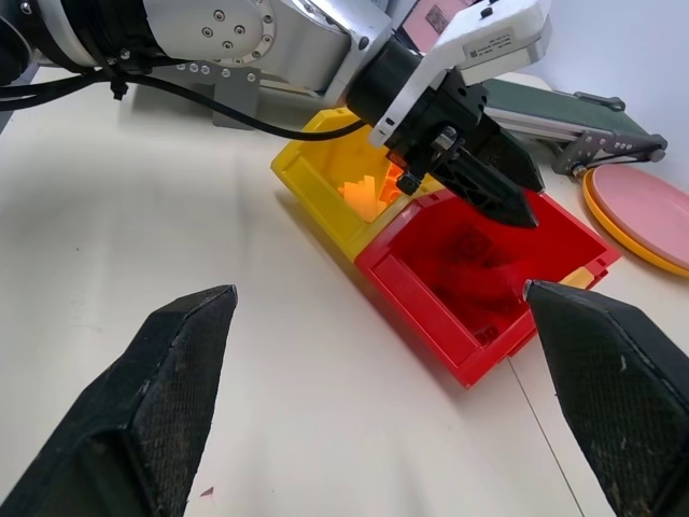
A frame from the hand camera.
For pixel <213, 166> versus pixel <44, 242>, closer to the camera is pixel <44, 242>.
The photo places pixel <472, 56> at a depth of 21.2 centimetres.
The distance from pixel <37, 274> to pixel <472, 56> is 29.7 centimetres.
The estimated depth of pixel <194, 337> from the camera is 7.6 centimetres.
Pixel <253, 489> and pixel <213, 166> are 27.8 centimetres apart.
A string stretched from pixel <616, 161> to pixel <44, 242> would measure 69.3 centimetres.
